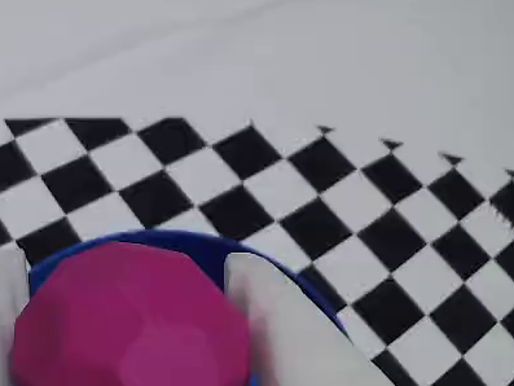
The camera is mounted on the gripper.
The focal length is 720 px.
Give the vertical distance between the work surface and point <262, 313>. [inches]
4.3

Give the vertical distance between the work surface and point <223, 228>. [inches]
0.0

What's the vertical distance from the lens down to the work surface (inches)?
7.7

